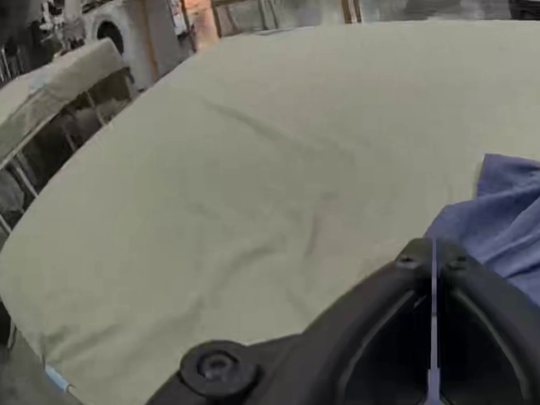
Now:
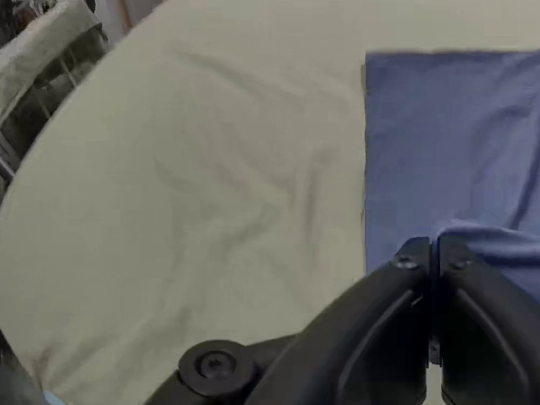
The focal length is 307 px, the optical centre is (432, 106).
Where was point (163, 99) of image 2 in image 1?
[191, 141]
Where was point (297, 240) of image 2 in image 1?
[304, 262]
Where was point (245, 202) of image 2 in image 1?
[261, 230]
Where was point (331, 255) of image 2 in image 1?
[332, 276]
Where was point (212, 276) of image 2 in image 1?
[227, 288]
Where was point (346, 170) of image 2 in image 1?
[350, 208]
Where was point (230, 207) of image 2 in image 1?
[248, 234]
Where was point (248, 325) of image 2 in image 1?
[254, 329]
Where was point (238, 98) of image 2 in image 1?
[260, 145]
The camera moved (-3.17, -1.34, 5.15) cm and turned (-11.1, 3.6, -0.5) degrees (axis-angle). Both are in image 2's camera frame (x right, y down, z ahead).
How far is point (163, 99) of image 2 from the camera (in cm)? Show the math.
Same point in image 1: (191, 141)
Lens distortion: too large to triangulate
Depth by eye ≈ 37.1 cm
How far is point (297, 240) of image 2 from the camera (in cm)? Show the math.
Same point in image 1: (304, 262)
Lens distortion: too large to triangulate
Depth by eye ≈ 23.8 cm
